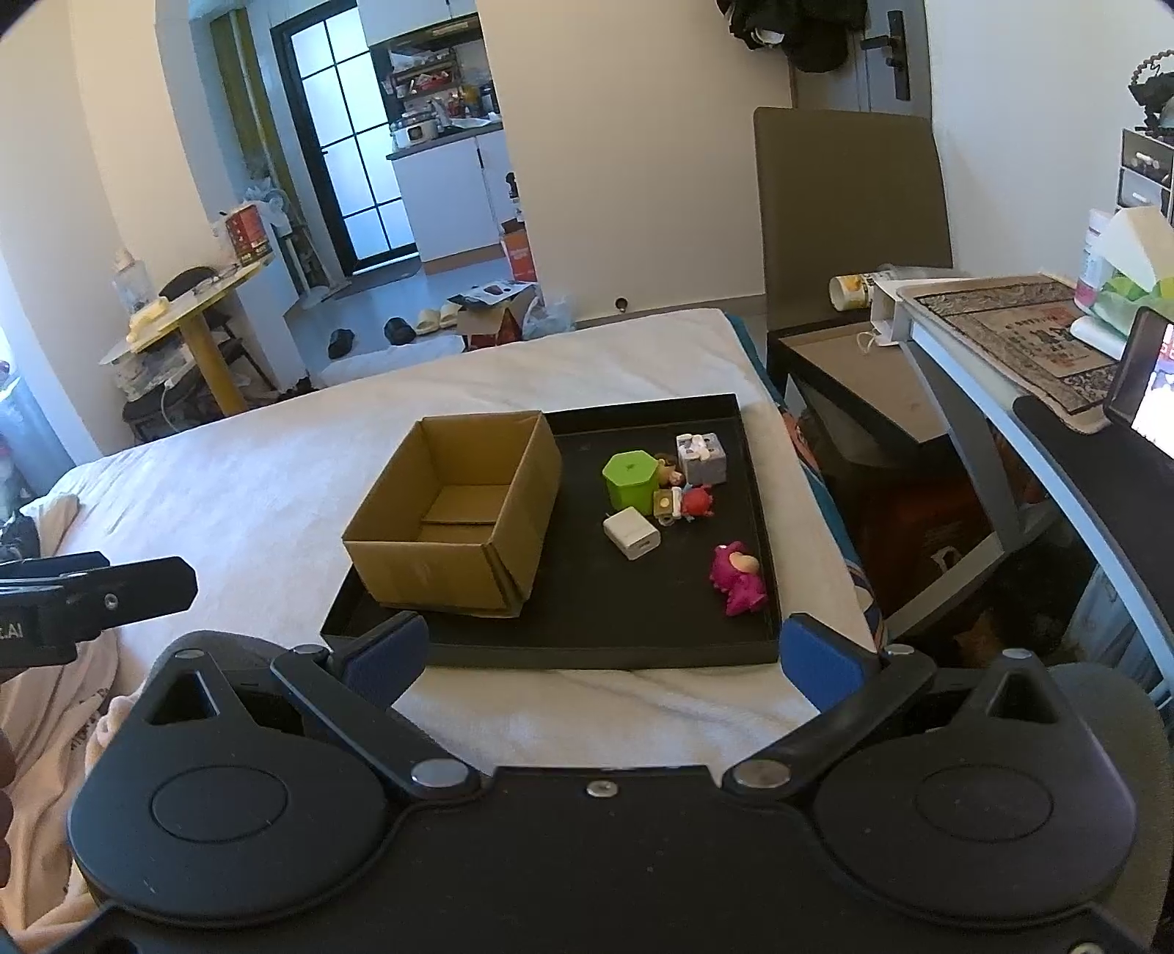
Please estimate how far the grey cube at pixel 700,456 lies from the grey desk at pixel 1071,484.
It's about 37.0 cm.
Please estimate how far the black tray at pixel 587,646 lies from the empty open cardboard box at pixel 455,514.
It's about 22.5 cm.
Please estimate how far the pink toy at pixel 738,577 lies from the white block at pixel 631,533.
It's about 11.3 cm.
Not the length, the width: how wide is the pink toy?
It measures about 4.0 cm.
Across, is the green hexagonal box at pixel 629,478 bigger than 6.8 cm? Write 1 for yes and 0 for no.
0
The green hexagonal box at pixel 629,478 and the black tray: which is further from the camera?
the green hexagonal box
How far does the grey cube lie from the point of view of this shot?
I'd say 54.2 cm.
